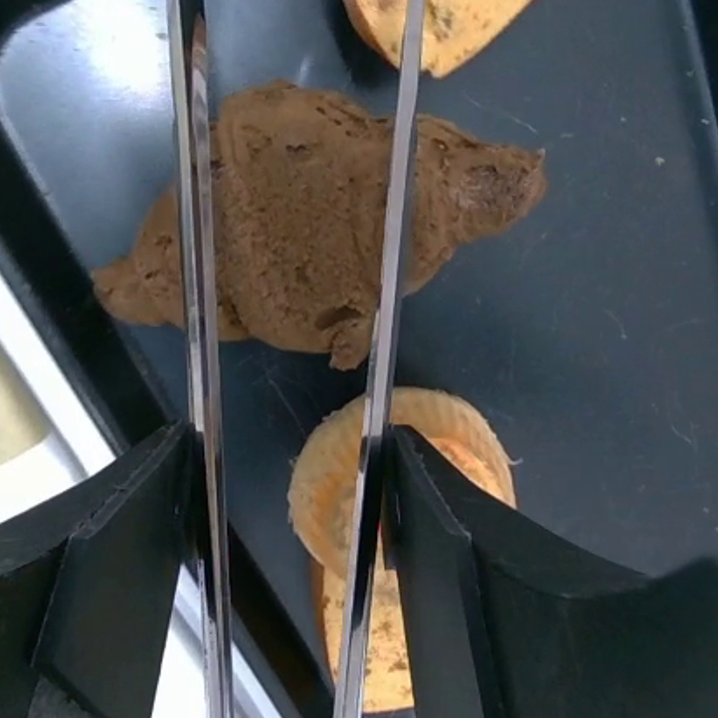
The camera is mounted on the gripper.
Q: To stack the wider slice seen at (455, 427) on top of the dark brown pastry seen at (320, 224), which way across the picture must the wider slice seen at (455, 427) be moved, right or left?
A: left
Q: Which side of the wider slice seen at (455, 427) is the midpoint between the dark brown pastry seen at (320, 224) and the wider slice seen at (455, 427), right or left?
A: left
